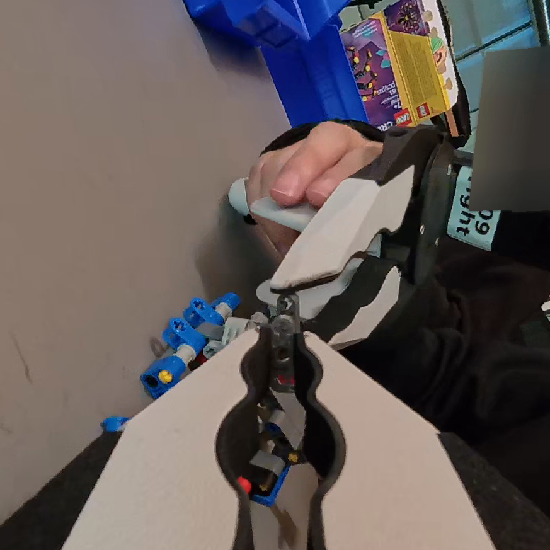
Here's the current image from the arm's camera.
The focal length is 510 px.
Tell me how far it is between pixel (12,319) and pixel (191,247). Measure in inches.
4.9 inches
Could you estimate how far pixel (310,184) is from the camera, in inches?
9.6 inches
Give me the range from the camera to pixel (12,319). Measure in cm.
14.1 centimeters
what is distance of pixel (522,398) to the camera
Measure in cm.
40.7 centimeters
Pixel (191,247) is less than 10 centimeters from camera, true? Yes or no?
no
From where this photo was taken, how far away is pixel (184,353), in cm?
18.4 centimeters
